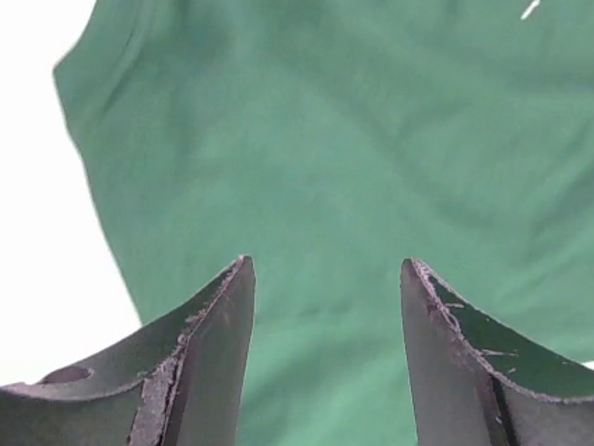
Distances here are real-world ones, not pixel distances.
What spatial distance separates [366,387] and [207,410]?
0.253 meters

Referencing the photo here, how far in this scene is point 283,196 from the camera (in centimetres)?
30.8

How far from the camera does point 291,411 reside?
0.328 metres

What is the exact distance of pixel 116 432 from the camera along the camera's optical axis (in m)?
0.058

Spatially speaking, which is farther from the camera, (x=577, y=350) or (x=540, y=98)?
(x=577, y=350)

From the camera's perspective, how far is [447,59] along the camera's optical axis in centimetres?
30.9

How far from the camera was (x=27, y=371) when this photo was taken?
0.316m

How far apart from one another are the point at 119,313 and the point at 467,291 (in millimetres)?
206

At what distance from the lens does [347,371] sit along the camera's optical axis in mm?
331

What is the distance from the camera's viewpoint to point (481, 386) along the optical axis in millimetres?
71

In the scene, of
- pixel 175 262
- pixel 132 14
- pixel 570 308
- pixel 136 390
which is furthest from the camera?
pixel 570 308

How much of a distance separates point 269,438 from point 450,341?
0.864 feet

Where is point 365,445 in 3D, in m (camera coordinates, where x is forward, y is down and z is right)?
(0.344, 0.140, 0.043)

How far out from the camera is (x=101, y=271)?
12.19 inches

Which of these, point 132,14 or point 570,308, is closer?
point 132,14

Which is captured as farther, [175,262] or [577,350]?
[577,350]

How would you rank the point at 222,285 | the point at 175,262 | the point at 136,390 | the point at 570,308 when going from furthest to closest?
the point at 570,308, the point at 175,262, the point at 222,285, the point at 136,390

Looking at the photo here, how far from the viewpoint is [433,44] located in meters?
0.306

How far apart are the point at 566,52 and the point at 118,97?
0.856ft

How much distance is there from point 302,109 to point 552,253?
18.3 cm

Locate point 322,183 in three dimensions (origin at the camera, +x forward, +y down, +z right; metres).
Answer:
(0.308, -0.022, 0.014)

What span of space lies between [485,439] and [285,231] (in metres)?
0.246

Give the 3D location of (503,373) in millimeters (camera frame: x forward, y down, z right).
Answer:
(74, 21, 29)
